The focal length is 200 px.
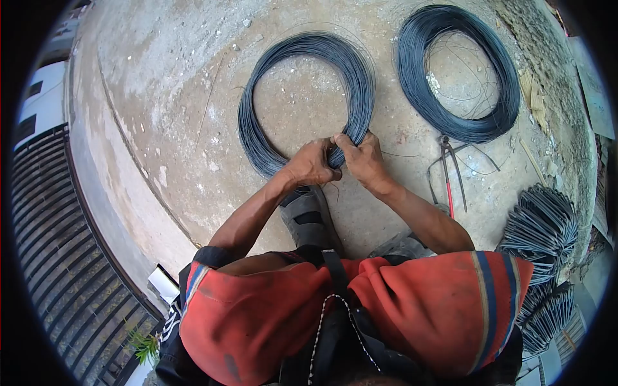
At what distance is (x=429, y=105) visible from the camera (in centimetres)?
32.8

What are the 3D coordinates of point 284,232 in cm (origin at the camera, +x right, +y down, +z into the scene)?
(-8.9, 11.5, 53.4)

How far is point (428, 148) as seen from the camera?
0.385 metres

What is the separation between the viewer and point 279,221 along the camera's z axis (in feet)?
1.725

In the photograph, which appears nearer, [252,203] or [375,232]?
[252,203]

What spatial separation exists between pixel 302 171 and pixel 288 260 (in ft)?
0.447

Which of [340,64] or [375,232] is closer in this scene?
[340,64]

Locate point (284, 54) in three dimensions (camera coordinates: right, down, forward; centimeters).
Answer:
(-6.9, -29.0, 34.3)

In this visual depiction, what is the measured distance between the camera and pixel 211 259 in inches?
9.25

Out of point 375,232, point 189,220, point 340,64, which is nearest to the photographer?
point 340,64

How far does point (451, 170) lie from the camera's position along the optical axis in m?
0.386

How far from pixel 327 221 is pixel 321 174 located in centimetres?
18.7

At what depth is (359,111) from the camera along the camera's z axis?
300mm

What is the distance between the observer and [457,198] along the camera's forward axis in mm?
404

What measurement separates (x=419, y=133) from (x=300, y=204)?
0.307m

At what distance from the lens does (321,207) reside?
0.459 m

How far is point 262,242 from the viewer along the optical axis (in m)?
0.564

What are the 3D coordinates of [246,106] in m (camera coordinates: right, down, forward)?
(-0.160, -0.194, 0.405)

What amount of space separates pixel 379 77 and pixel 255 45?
0.302 metres

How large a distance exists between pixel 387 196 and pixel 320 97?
0.253 m

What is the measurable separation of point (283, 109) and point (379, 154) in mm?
246

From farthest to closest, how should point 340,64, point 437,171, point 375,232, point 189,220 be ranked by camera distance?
point 189,220
point 375,232
point 437,171
point 340,64
